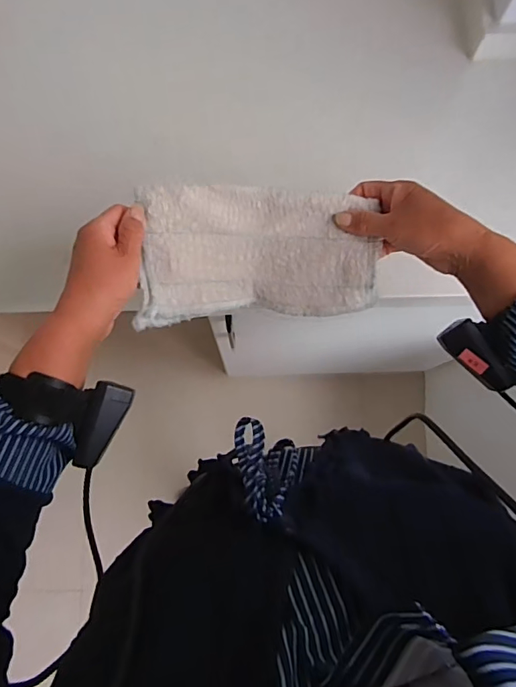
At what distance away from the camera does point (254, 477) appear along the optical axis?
0.288m

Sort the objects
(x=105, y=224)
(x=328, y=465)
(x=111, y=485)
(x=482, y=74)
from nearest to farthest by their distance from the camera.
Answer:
(x=328, y=465)
(x=105, y=224)
(x=482, y=74)
(x=111, y=485)

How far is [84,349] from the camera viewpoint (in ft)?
1.283

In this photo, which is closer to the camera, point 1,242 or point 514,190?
point 514,190

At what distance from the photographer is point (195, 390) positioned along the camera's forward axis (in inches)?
54.12

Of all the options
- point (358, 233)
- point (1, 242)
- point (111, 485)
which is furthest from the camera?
point (111, 485)

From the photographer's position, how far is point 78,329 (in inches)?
15.09

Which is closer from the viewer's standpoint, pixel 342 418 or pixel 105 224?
pixel 105 224

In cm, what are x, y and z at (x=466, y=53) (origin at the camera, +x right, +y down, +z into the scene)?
(27.8, -38.7, 65.6)

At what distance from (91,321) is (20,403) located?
81 mm

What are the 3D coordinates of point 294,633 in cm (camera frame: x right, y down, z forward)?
(1.8, 14.0, 23.7)

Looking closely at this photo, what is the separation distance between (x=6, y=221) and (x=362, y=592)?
109.3 centimetres

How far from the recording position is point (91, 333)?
0.392 metres

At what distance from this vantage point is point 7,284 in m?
1.133

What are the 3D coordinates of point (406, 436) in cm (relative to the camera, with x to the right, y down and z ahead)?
(43.8, 27.4, 145.0)

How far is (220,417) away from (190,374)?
0.500 ft

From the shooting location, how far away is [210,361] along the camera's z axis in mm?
1376

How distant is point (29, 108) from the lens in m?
0.977

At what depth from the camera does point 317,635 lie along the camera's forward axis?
239 millimetres

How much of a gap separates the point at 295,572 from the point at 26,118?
1038 millimetres

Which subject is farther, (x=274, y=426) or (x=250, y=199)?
(x=274, y=426)

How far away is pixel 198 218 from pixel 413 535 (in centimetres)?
31.5

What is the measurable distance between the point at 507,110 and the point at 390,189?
0.333m
